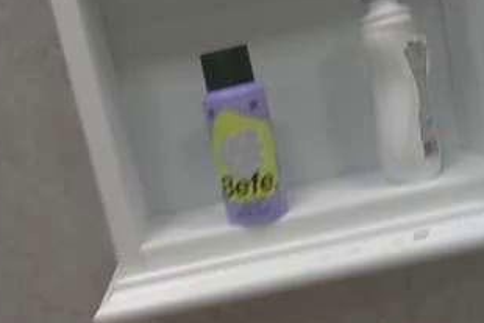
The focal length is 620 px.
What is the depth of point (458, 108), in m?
0.49
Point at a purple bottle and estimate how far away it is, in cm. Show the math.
Position in the image: (244, 150)
Edge pixels: (224, 50), (259, 225)
Apparent size = √((259 - 224)² + (225 - 50)²) = 178 px
True size ≈ 12.0 cm
Depth = focal length · true size / apparent size = 620 · 12.0 / 178 = 41.8 cm
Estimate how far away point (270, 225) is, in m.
0.42
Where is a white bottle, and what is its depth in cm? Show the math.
Position in the image: (394, 38)
Edge pixels: (373, 81), (427, 73)
Apparent size = √((427 - 373)² + (81 - 73)²) = 55 px
True size ≈ 3.6 cm
Depth = focal length · true size / apparent size = 620 · 3.6 / 55 = 40.6 cm
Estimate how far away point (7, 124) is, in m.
0.51
